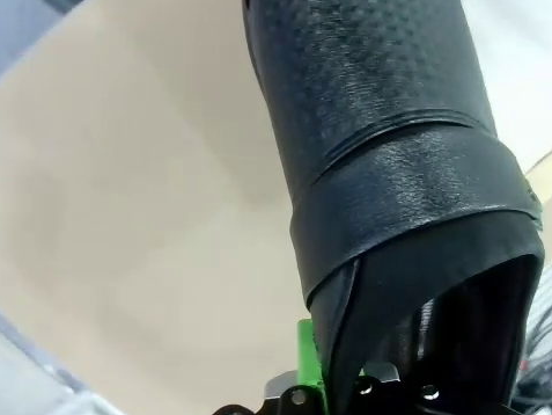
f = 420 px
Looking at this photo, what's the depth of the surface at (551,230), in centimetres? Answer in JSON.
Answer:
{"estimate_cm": 52.0}
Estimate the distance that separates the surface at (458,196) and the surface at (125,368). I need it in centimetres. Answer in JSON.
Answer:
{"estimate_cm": 46.4}
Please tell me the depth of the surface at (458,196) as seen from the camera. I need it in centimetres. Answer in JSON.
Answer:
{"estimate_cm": 8.6}
